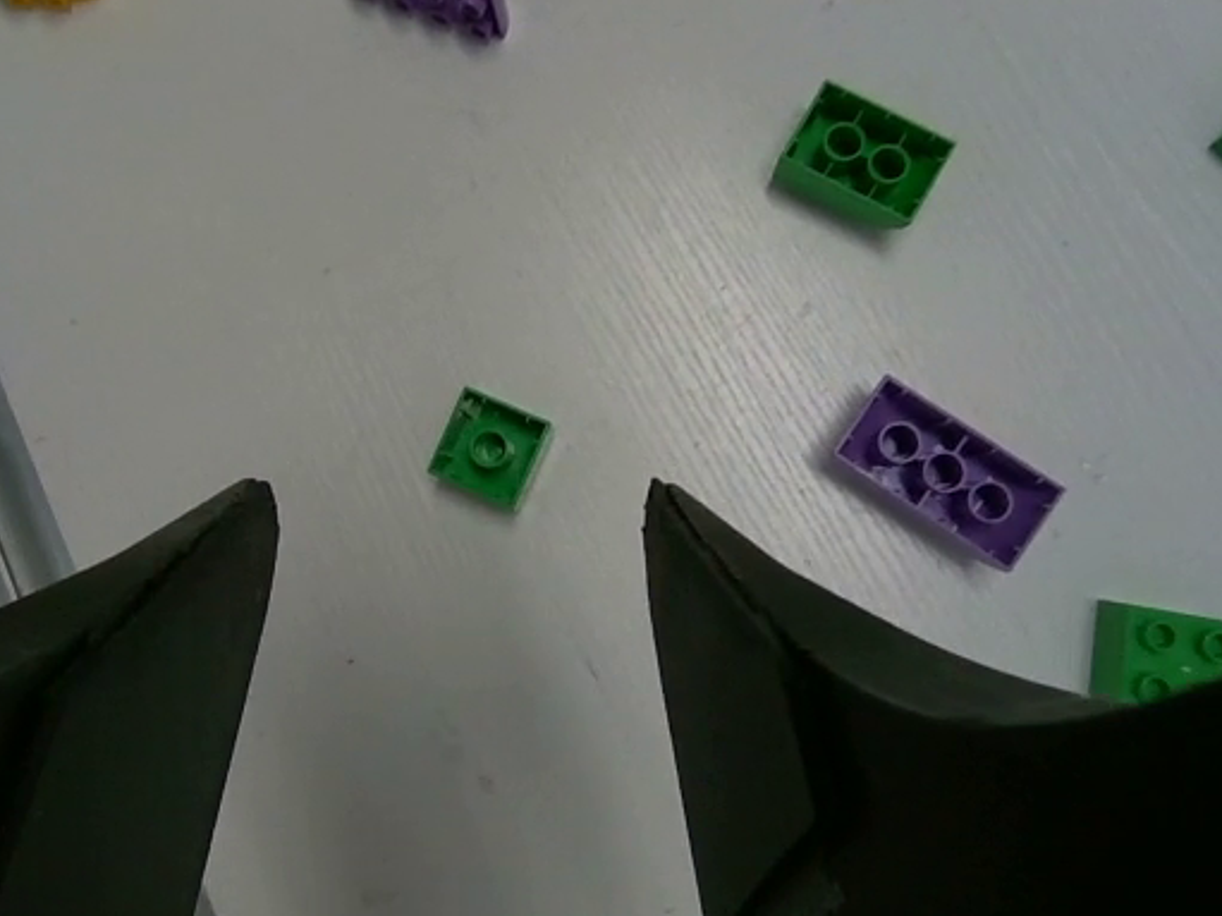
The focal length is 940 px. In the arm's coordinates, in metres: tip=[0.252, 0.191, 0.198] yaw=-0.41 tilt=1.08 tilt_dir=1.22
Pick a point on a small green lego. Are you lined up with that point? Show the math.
Small green lego: at (489, 453)
Where the gripper would land if it went straight down: (539, 546)
Offset right in the picture ≈ -0.016 m
Offset up in the picture ≈ 0.030 m
Picture right, in the arm's axes = (cos(yaw), sin(yaw)) = (cos(-0.41), sin(-0.41)) = (0.917, -0.399)
Picture up, in the arm's axes = (-sin(yaw), cos(yaw)) = (0.399, 0.917)
Move = offset right × picture right + offset up × picture up = -0.016 × (0.917, -0.399) + 0.030 × (0.399, 0.917) = (-0.003, 0.034) m
Target = tip + move = (0.252, 0.191) + (-0.003, 0.034) = (0.249, 0.225) m
Length of the move = √((-0.003)² + 0.034²) = 0.034 m
Lined up (within 0.02 m)? 0.034 ≥ 0.02, so no
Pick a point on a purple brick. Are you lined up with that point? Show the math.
Purple brick: at (931, 460)
Where the gripper would land if it went straight down: (539, 546)
Offset right in the picture ≈ 0.126 m
Offset up in the picture ≈ 0.025 m
Picture right, in the arm's axes = (cos(yaw), sin(yaw)) = (cos(-0.41), sin(-0.41)) = (0.917, -0.399)
Picture up, in the arm's axes = (-sin(yaw), cos(yaw)) = (0.399, 0.917)
Move = offset right × picture right + offset up × picture up = 0.126 × (0.917, -0.399) + 0.025 × (0.399, 0.917) = (0.126, -0.027) m
Target = tip + move = (0.252, 0.191) + (0.126, -0.027) = (0.378, 0.164) m
Length of the move = √(0.126² + (-0.027)²) = 0.129 m
Lined up (within 0.02 m)? 0.129 ≥ 0.02, so no
